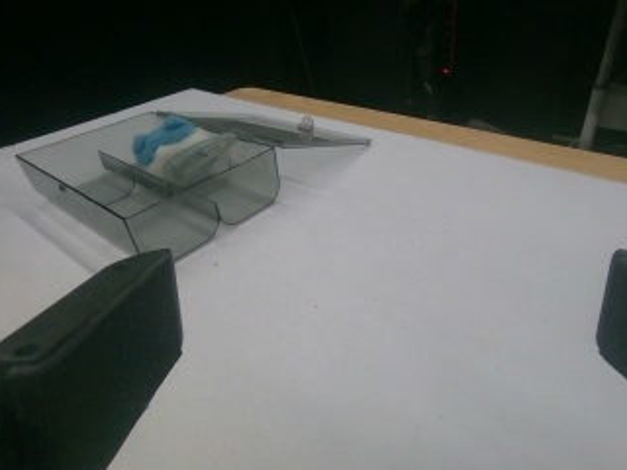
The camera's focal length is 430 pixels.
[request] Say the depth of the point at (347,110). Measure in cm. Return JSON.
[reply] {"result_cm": 59.3}
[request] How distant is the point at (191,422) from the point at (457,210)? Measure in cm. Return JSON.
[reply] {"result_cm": 22.8}
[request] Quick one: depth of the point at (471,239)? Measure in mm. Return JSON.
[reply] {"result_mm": 283}
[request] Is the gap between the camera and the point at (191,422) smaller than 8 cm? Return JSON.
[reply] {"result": false}
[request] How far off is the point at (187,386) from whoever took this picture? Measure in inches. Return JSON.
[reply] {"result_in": 8.2}
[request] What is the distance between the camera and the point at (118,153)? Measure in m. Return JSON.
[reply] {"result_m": 0.427}
